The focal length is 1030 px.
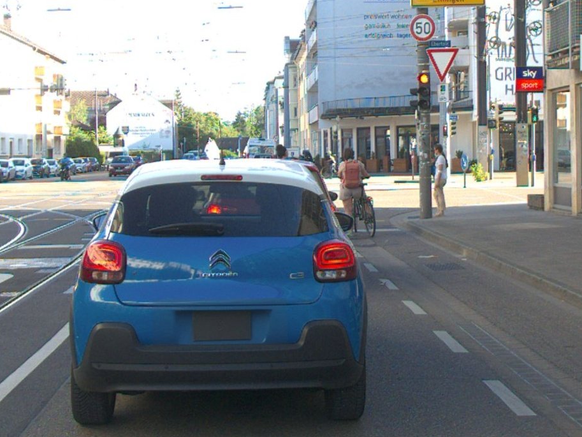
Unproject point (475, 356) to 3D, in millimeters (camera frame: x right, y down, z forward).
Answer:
(1433, 1023, 8024)

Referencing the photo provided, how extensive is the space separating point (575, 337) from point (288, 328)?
12.7 feet

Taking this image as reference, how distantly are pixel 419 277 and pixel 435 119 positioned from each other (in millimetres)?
55344

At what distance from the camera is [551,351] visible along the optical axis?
8.15 metres

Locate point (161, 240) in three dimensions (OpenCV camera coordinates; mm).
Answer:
(-706, 115, 5684)

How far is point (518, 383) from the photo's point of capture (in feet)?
23.1

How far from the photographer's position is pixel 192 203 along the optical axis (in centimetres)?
639

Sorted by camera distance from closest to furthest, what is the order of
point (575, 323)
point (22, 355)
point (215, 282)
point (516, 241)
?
point (215, 282)
point (22, 355)
point (575, 323)
point (516, 241)

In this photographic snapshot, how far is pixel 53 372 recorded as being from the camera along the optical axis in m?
7.49

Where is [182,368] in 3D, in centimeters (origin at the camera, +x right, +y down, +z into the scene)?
(-57, 76, 557)

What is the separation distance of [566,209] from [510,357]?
47.6 ft

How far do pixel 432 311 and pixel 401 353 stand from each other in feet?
7.45

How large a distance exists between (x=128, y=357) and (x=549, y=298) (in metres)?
6.47

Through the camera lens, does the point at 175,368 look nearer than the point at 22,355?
Yes

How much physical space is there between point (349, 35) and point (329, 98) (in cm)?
453

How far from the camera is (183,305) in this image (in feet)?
18.2

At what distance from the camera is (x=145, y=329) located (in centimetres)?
552

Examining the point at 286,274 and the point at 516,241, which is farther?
the point at 516,241

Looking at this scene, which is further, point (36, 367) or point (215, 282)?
point (36, 367)

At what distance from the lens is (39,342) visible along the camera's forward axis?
28.7 feet

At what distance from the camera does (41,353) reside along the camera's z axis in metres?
8.25

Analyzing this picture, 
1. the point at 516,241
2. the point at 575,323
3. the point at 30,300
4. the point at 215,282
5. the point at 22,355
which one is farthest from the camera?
the point at 516,241

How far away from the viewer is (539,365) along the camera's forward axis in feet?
25.3
